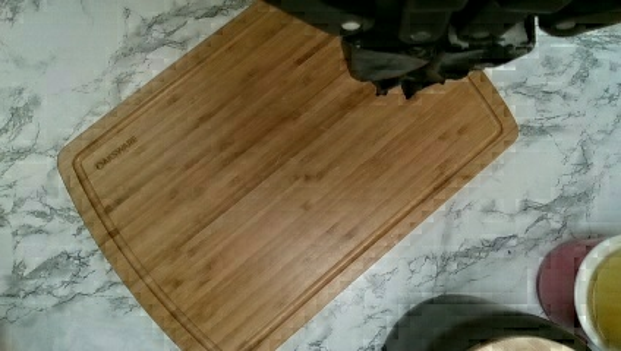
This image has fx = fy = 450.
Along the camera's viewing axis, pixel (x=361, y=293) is 45.7 centimeters out.
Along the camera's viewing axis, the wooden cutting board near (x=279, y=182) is 46.3 centimeters out.
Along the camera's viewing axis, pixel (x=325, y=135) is 47.1 centimeters out.
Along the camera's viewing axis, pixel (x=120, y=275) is 45.1 centimeters out.
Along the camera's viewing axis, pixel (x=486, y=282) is 46.5 centimeters out.
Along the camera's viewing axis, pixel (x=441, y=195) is 46.5 centimeters out.
